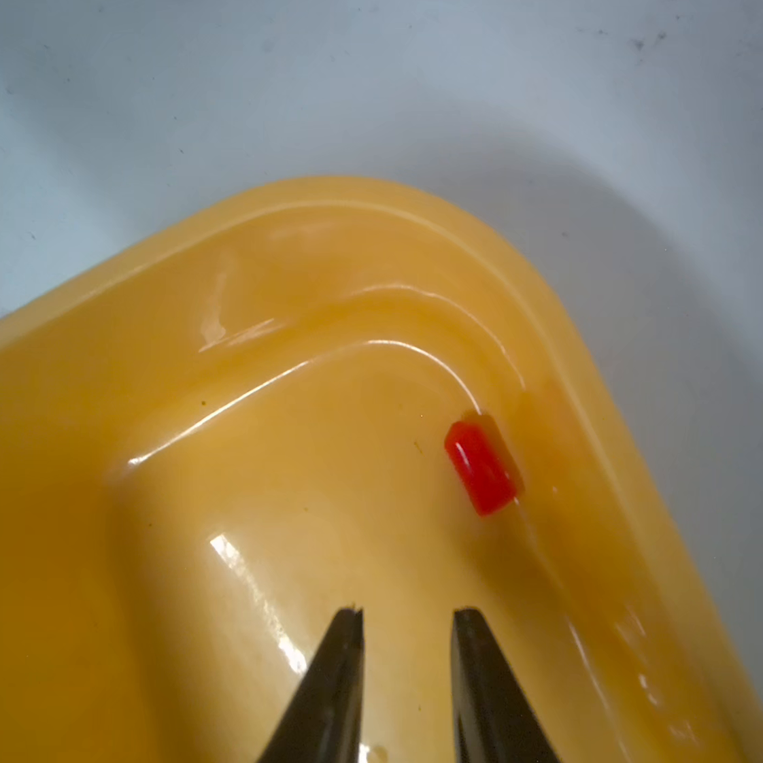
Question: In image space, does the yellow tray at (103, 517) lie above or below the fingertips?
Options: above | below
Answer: above

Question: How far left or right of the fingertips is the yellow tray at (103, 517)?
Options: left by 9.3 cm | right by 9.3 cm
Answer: left by 9.3 cm

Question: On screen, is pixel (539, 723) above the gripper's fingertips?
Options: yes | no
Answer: no

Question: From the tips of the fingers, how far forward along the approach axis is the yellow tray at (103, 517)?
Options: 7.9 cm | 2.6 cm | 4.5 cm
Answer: 4.5 cm

